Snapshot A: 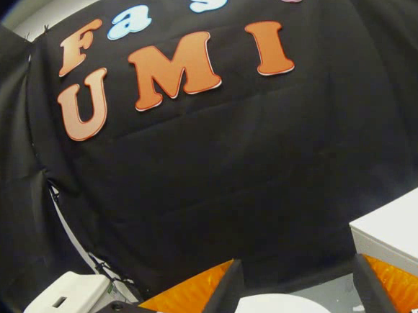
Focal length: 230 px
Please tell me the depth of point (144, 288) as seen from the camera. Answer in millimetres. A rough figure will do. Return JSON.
{"value_mm": 1512}

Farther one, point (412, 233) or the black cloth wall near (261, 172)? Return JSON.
{"value": "black cloth wall near (261, 172)"}

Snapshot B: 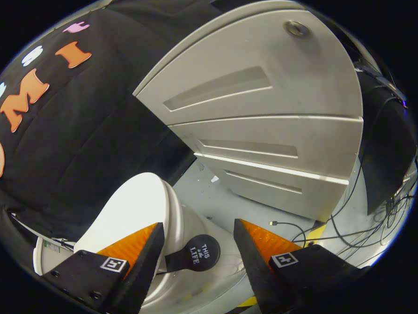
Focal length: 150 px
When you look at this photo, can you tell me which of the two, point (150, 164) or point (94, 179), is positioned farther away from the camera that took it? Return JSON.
{"value": "point (150, 164)"}

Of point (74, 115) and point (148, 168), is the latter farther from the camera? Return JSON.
{"value": true}

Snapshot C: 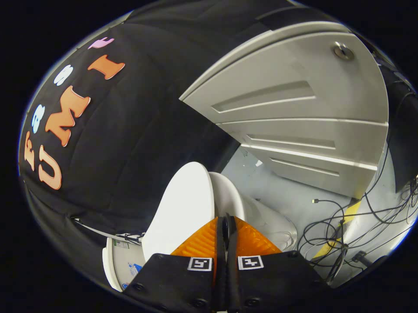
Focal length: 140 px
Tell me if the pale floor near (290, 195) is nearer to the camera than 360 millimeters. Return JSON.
{"value": false}

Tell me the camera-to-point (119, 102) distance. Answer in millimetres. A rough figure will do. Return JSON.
{"value_mm": 809}

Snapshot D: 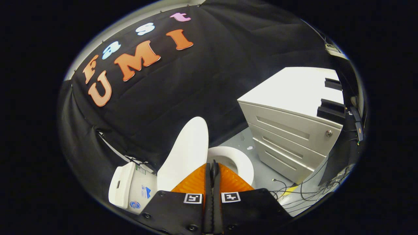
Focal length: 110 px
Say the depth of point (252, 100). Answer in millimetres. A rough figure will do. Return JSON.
{"value_mm": 423}

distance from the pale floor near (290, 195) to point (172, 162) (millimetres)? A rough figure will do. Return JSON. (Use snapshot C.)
{"value_mm": 1007}

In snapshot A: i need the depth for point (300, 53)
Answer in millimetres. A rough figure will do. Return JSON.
{"value_mm": 1006}

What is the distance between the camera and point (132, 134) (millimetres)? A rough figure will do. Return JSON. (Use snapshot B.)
{"value_mm": 1060}

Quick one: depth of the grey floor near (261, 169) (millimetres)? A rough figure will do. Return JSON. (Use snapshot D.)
{"value_mm": 891}

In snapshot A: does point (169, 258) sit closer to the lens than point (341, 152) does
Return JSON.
{"value": false}

